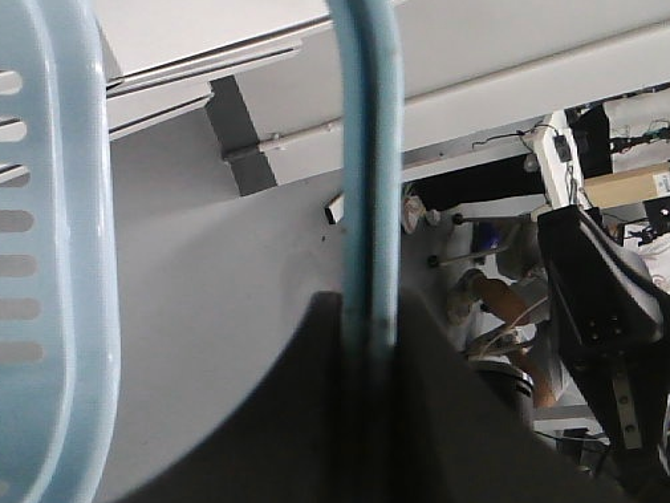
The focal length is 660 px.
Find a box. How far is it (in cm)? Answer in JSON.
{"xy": [641, 185], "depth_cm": 211.2}
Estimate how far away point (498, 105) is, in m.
1.38
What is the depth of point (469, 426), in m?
0.08
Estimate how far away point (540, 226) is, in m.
0.34
